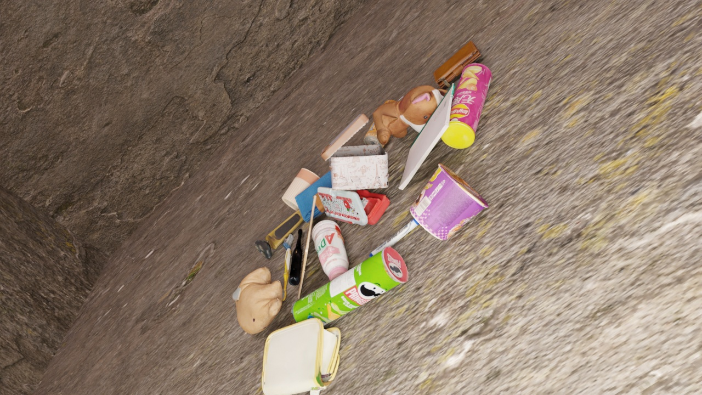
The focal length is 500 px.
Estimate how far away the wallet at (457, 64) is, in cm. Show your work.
Opposite edges: (436, 83), (475, 46)
True span across the line of sight ≈ 14.2 cm
Span in the image = √((475 − 436)² + (83 − 46)²) = 54 px
Depth = focal length × true span / span in the image = 500 × 14.2 / 54 = 131.5 cm
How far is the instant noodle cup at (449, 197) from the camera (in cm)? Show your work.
Opposite edges: (438, 165), (487, 207)
True span across the line of sight ≈ 11.3 cm
Span in the image = √((487 − 438)² + (207 − 165)²) = 65 px
Depth = focal length × true span / span in the image = 500 × 11.3 / 65 = 86.9 cm
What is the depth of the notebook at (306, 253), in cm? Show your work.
Opposite edges: (315, 195), (298, 298)
True span across the line of sight ≈ 24.6 cm
Span in the image = √((315 − 298)² + (298 − 195)²) = 104 px
Depth = focal length × true span / span in the image = 500 × 24.6 / 104 = 118.3 cm
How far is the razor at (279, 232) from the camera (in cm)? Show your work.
Opposite edges: (260, 252), (300, 213)
True span across the line of sight ≈ 15.7 cm
Span in the image = √((300 − 260)² + (252 − 213)²) = 56 px
Depth = focal length × true span / span in the image = 500 × 15.7 / 56 = 140.2 cm
